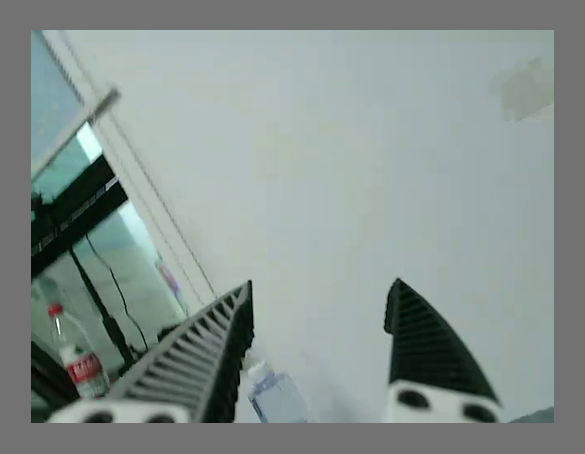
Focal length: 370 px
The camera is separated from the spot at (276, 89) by 61.2 cm.
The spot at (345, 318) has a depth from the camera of 60.3 cm.
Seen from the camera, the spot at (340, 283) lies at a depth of 59.9 cm.
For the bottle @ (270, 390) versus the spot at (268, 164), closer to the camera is the bottle @ (270, 390).
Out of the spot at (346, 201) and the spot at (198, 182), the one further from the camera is the spot at (198, 182).
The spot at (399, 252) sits 55.8 cm from the camera.
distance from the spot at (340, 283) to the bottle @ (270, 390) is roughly 19.8 cm
